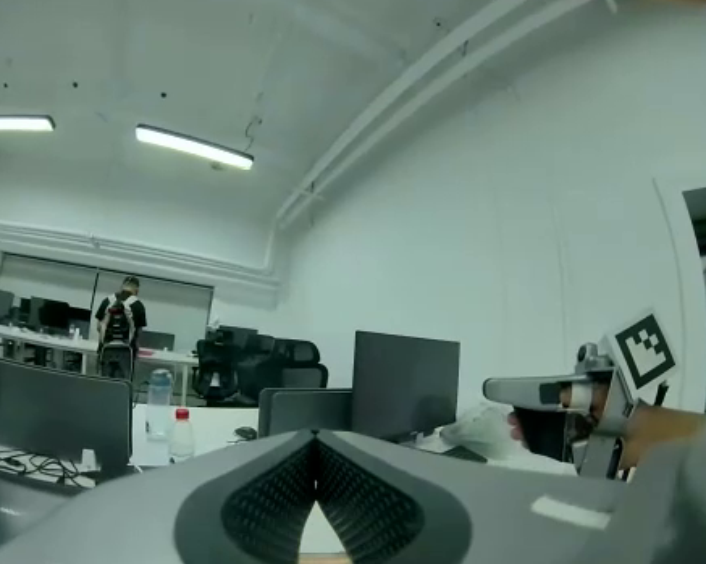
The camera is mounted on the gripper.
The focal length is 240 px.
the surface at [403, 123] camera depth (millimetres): 2196
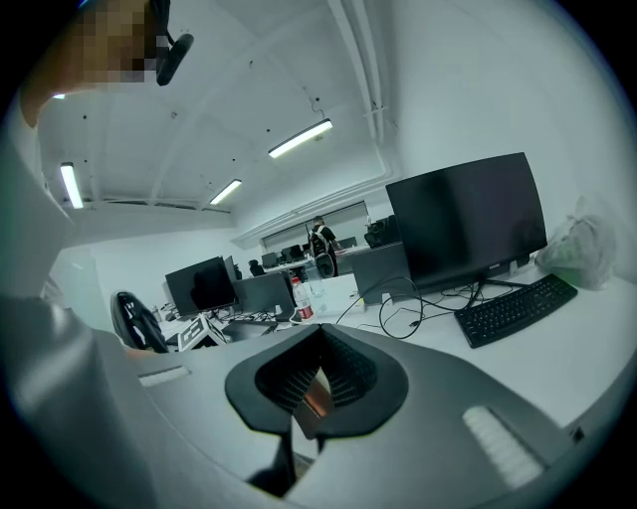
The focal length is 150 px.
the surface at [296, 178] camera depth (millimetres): 3811
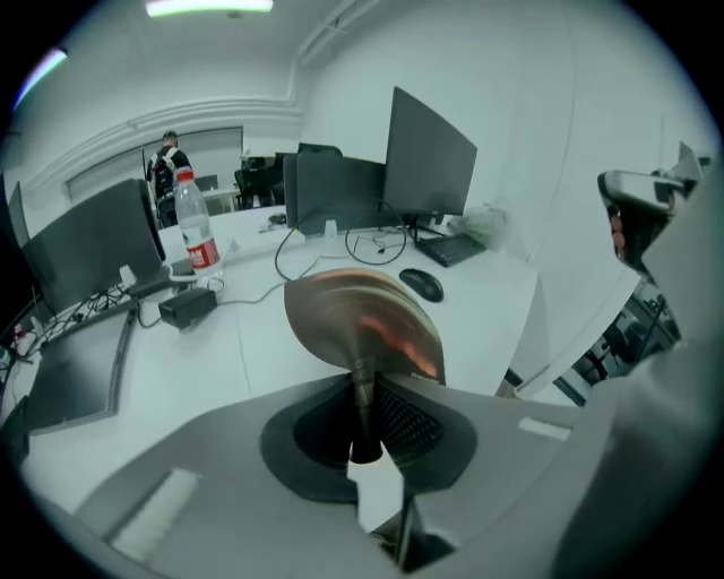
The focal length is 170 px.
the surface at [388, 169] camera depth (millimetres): 409
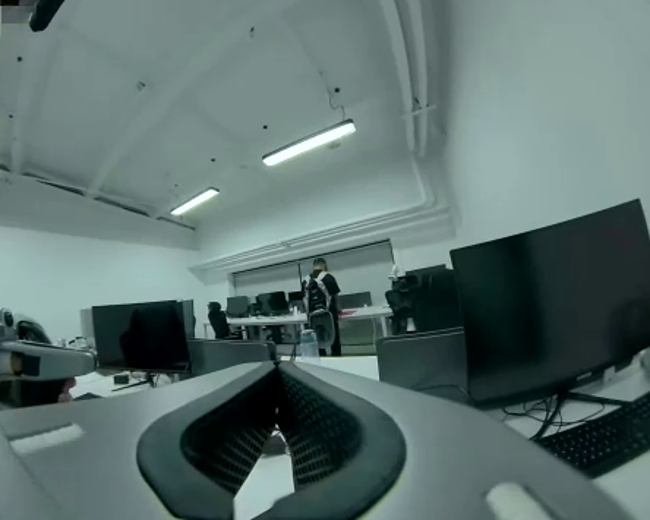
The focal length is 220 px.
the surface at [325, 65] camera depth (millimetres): 1969
